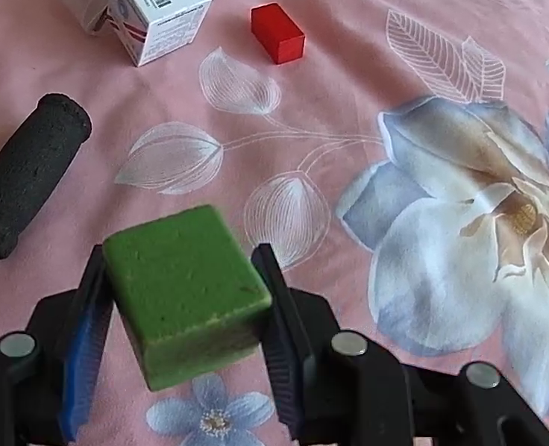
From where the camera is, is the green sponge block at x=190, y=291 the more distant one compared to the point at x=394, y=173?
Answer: No
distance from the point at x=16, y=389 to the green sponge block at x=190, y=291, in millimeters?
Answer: 40 millimeters
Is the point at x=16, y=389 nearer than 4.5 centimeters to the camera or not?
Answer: No
